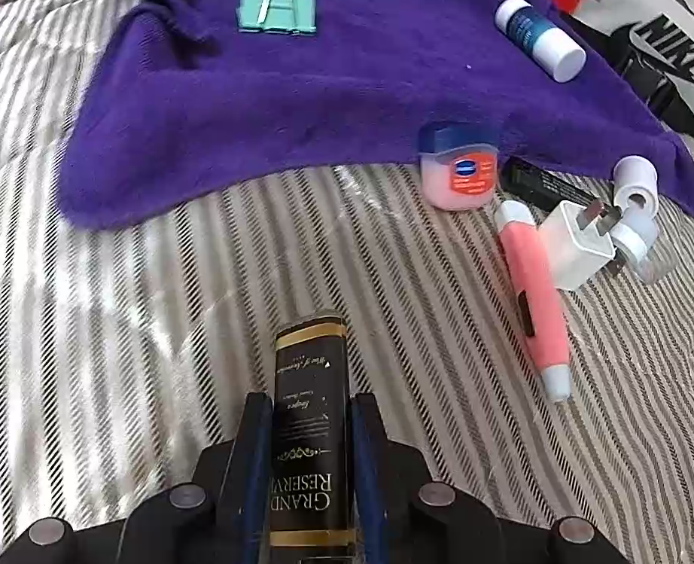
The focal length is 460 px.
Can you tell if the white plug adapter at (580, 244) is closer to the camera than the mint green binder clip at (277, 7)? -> Yes
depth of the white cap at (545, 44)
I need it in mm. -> Approx. 293 mm
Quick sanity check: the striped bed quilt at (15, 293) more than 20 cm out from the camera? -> No
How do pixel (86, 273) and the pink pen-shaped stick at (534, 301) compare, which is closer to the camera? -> Pixel (86, 273)
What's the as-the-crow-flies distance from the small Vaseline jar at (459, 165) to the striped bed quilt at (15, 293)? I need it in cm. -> Approx. 16.7 cm
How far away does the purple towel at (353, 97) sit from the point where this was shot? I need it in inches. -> Approx. 6.5 in
